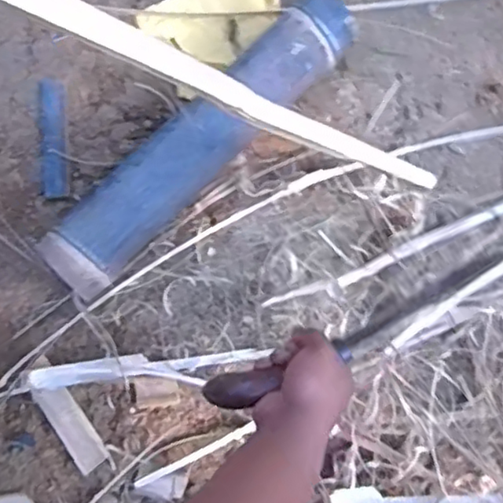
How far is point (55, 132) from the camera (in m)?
0.814
